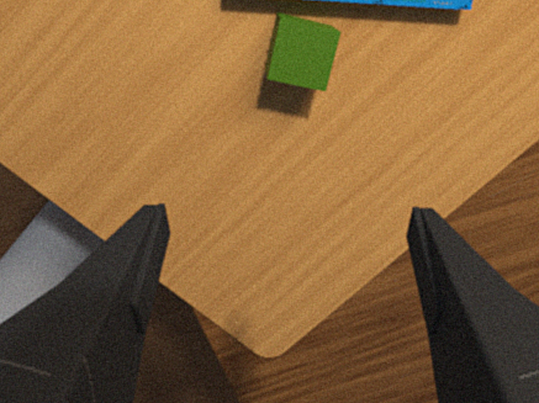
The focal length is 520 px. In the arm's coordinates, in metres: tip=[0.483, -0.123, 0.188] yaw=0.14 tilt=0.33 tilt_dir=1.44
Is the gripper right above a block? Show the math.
Block: at (301, 52)
Going straight down, the gripper lands at: (258, 50)
Error right in the image ≈ 0.026 m
Error up in the image ≈ 0.005 m
Image right, in the arm's axes = (cos(yaw), sin(yaw)) = (cos(0.14), sin(0.14)) = (0.990, 0.140)
Image up, in the arm's axes = (-sin(yaw), cos(yaw)) = (-0.140, 0.990)
Move = error right × image right + error up × image up = 0.026 × (0.990, 0.140) + 0.005 × (-0.140, 0.990) = (0.025, 0.009) m
Target = tip + move = (0.483, -0.123) + (0.025, 0.009) = (0.508, -0.114) m
Length of the move = √(0.025² + 0.009²) = 0.027 m
Lined up (within 0.02 m)? 0.027 ≥ 0.02, so no
